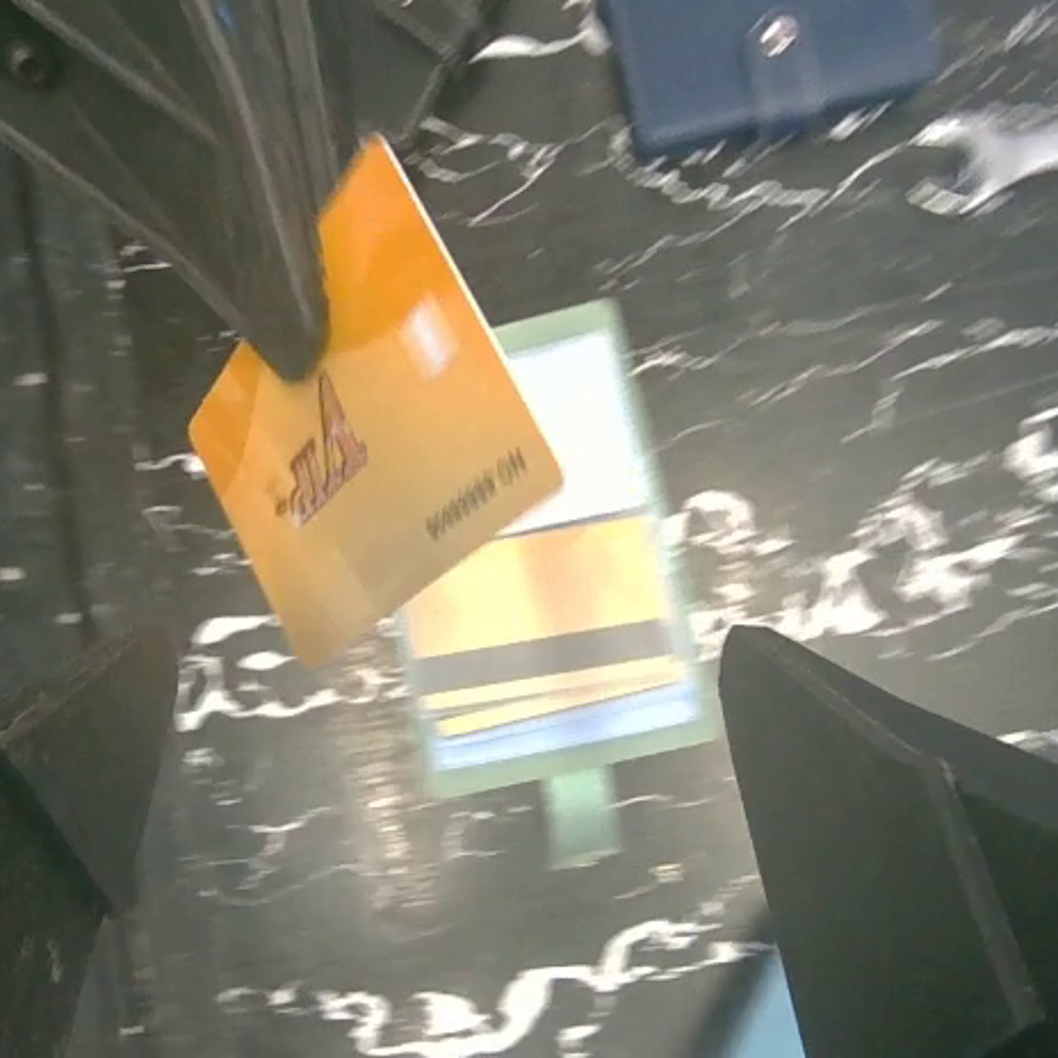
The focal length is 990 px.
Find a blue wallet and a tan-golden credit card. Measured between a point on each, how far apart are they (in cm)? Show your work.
Blue wallet: at (762, 49), depth: about 34.0 cm
Tan-golden credit card: at (375, 464), depth: about 14.6 cm
Difference in the image plane: about 19.4 cm
Depth difference = 34.0 - 14.6 = 19.4 cm
Total distance = sqrt(difference in the image plane^2 + depth difference^2) = sqrt(19.4^2 + 19.4^2) = 27.4 cm
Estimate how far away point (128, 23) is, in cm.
15.0
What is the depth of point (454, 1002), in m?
0.342
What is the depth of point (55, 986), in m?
0.104
